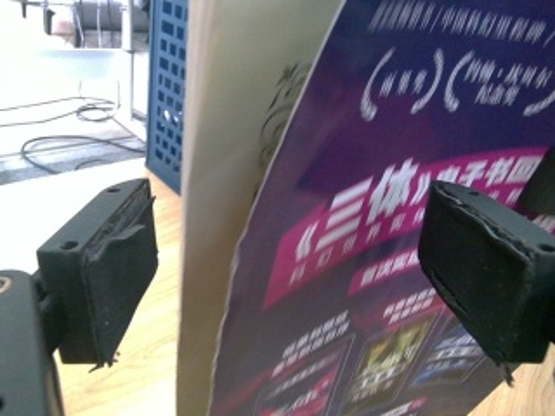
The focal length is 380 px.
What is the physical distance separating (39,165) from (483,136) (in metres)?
1.75

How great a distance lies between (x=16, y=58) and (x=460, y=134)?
190.2cm

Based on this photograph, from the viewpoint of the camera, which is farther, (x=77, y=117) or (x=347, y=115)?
(x=77, y=117)

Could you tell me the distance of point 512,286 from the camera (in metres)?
0.07

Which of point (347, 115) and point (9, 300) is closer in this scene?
point (9, 300)

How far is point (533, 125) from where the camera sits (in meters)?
0.12

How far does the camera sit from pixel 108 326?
7.8 centimetres

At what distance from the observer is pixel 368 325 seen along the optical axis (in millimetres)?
147

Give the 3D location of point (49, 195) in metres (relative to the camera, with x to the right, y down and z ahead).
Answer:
(-0.244, -0.014, 0.392)

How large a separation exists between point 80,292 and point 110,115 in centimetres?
224.2

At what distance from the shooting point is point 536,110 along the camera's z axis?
0.12 meters

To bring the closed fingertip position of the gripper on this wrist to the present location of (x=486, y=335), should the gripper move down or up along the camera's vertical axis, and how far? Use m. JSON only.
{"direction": "down", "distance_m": 0.031}

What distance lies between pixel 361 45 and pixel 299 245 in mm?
53

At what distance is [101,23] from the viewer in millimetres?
2587

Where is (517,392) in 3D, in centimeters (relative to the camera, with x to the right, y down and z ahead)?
(19.1, 14.7, 30.4)

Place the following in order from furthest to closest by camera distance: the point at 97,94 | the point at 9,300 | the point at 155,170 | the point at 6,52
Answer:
the point at 97,94 > the point at 6,52 > the point at 155,170 > the point at 9,300

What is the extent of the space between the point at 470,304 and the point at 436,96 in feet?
0.17

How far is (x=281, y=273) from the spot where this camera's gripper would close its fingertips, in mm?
23

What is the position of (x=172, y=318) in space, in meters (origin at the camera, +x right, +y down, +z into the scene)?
(-0.084, 0.087, 0.296)

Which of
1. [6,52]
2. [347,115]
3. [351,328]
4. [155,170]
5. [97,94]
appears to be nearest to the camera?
[347,115]

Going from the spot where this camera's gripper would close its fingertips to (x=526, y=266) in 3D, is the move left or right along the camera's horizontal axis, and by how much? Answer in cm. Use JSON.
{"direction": "right", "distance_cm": 4.2}

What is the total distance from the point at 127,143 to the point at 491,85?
192.7 centimetres

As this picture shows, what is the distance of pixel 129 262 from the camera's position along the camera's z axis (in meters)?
0.09

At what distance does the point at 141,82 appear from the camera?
2081mm

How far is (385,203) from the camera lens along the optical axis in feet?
0.38

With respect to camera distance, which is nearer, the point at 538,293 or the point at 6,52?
the point at 538,293

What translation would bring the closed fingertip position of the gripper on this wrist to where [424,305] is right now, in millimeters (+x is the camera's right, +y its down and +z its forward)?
(58, 44, 46)
